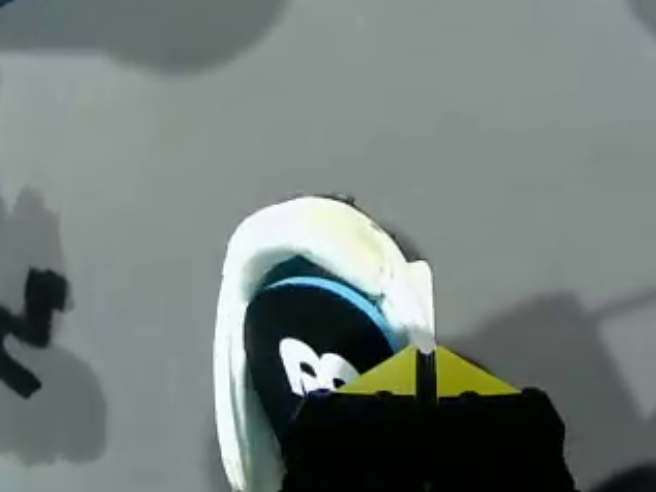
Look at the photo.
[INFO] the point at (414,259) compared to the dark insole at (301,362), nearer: The dark insole at (301,362).
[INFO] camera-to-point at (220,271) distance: 244 mm.
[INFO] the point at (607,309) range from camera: 210 mm.
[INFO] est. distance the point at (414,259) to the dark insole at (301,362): 105 mm.
